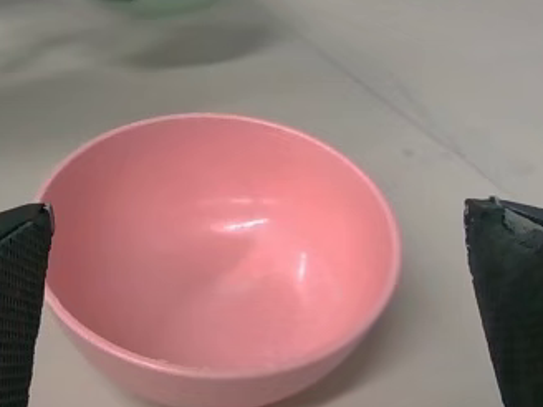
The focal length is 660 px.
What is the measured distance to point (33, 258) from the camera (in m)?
0.090

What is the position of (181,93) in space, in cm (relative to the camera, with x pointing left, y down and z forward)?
(5.4, -6.6, 38.6)

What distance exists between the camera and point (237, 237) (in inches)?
11.51

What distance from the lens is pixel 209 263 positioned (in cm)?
28.2

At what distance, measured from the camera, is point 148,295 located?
0.868ft

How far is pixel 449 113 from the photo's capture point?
15.81 inches

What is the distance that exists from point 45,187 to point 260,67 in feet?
0.701

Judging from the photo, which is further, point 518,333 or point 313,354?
point 313,354

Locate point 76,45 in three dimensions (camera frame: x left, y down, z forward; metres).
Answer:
(0.128, -0.104, 0.415)

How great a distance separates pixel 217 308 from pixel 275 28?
0.252 meters

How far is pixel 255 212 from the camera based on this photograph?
0.296m

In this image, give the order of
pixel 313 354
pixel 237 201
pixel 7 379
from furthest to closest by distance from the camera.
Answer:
1. pixel 237 201
2. pixel 313 354
3. pixel 7 379

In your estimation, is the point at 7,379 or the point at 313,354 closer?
the point at 7,379

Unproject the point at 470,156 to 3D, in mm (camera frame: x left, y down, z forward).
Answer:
(-109, -27, 372)

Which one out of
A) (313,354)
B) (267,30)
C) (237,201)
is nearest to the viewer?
(313,354)

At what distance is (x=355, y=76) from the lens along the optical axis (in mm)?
422

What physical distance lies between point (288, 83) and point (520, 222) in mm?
326

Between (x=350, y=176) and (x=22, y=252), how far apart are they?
19.5 cm

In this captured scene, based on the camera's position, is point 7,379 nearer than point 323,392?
Yes

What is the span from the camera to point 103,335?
0.789 feet

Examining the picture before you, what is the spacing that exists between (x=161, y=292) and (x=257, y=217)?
57mm

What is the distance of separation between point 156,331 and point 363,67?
0.817ft

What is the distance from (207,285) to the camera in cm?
27.5
